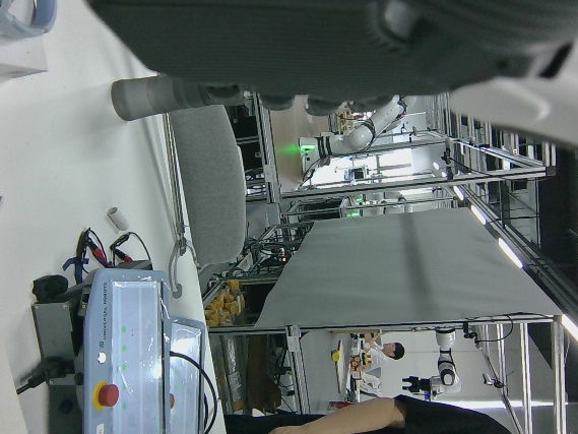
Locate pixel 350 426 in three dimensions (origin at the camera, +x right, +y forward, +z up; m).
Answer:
(0.174, 1.336, -0.591)

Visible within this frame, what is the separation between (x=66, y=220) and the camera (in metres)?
0.77

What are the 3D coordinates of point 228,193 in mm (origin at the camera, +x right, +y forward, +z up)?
(-160, 1226, 61)

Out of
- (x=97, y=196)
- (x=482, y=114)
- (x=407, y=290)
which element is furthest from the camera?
(x=407, y=290)

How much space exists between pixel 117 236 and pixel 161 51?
872mm

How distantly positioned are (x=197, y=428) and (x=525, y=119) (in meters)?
1.09

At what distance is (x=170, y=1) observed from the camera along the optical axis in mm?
74

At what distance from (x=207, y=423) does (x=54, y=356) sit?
605 mm

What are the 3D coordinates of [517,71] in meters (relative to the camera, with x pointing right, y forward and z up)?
(0.037, 0.077, 0.024)

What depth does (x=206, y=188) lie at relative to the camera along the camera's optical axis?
1.21 meters

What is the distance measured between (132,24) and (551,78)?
7.5cm

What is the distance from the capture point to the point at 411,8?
0.07 m

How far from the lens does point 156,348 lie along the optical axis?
0.82 m

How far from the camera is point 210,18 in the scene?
0.07m

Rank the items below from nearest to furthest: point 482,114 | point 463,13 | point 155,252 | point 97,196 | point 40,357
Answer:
point 463,13
point 482,114
point 40,357
point 97,196
point 155,252

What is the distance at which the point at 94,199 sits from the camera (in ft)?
2.77

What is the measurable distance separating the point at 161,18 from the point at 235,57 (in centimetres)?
1.4

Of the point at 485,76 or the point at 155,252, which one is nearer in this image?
the point at 485,76

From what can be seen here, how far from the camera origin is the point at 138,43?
0.275 ft

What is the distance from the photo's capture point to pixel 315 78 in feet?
0.29

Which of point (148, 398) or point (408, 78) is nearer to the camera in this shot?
point (408, 78)

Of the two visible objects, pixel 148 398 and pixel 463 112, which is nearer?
pixel 463 112

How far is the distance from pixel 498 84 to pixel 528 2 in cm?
2.5
